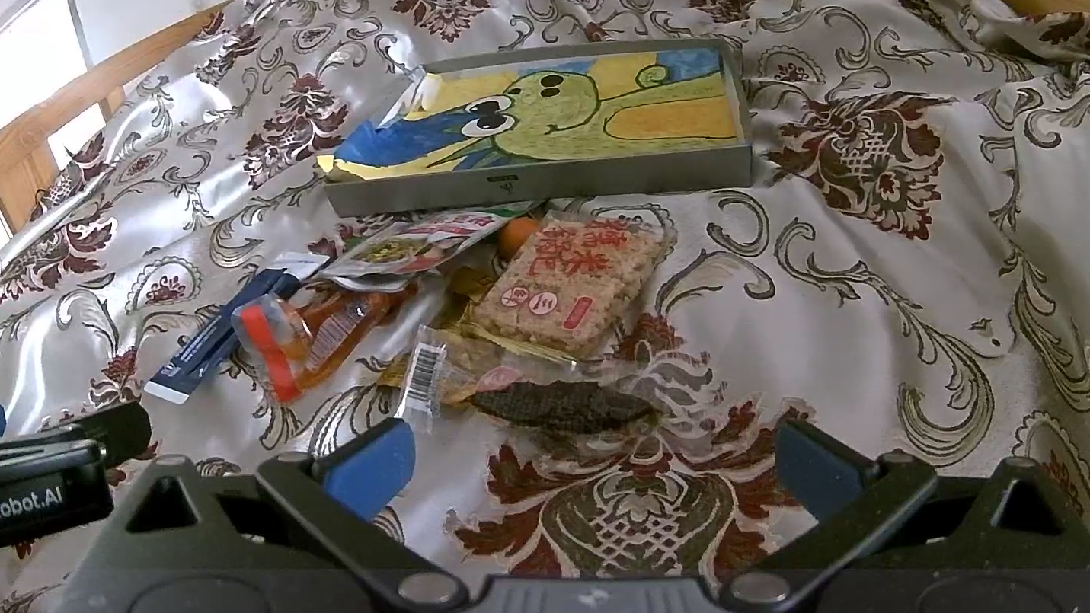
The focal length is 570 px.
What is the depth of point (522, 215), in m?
0.401
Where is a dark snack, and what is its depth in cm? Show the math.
Pixel: (558, 407)
Opposite edges: (474, 408), (656, 408)
Span in pixels = 656 − 474 = 182 px
True span ≈ 8.8 cm
Depth = focal length × true span / span in pixels = 570 × 8.8 / 182 = 27.6 cm
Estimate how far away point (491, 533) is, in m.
0.223
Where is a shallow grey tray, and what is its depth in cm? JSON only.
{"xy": [543, 187], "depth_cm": 42.5}
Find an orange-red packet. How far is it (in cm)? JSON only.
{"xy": [314, 338], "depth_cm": 32.1}
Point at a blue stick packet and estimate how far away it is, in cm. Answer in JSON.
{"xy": [208, 342], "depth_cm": 31.1}
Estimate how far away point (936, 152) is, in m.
0.319
